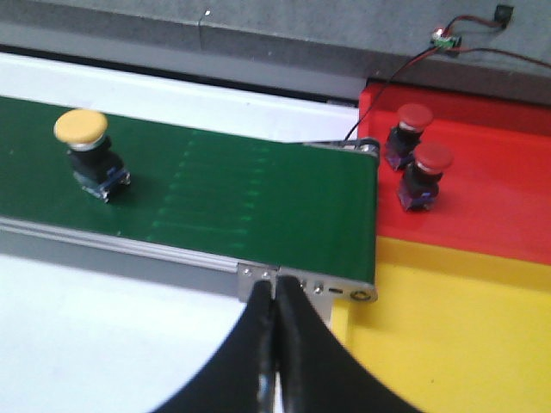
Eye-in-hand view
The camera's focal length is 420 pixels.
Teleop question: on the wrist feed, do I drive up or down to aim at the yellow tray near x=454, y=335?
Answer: That's a move down.
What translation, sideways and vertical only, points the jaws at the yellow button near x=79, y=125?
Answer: 6.1 inches left and 0.3 inches up in the gripper's frame.
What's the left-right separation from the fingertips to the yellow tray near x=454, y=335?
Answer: That's 6.2 inches right.
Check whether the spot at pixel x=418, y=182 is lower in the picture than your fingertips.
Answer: No.
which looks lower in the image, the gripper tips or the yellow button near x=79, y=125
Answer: The gripper tips are lower in the image.
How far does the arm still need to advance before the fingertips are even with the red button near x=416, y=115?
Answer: 14.4 inches ahead.
